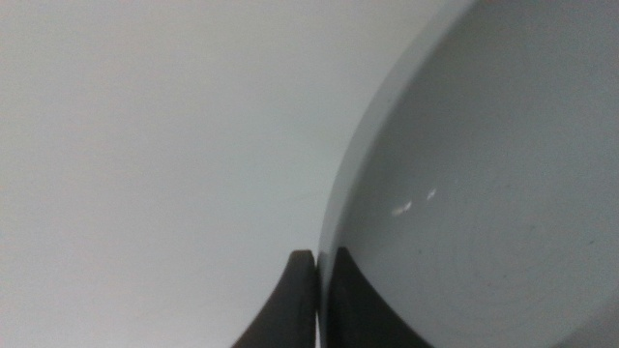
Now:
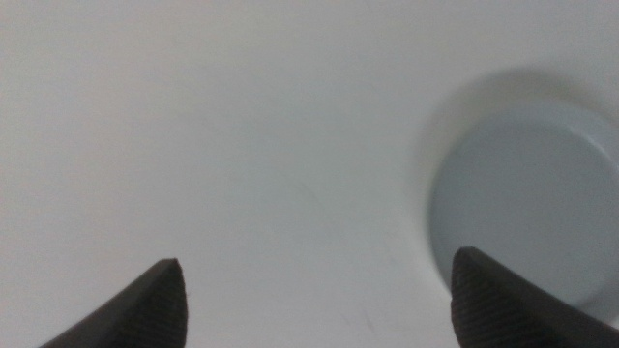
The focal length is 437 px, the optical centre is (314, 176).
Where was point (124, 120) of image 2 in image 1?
out of view
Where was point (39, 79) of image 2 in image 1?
out of view
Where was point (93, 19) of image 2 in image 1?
out of view
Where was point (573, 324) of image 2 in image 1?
on the gripper
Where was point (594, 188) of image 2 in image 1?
out of view
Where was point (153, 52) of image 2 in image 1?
out of view
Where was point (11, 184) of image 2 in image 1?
[34, 53]
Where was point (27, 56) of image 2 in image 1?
out of view
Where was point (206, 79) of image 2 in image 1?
out of view
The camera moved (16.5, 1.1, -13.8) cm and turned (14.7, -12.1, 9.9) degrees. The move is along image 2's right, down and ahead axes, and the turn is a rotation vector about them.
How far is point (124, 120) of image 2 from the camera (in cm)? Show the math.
In image 1: out of view, so can't triangulate
Depth ~ 36.1 cm
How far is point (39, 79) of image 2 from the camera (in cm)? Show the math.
In image 1: out of view, so can't triangulate
Depth ~ 36.2 cm
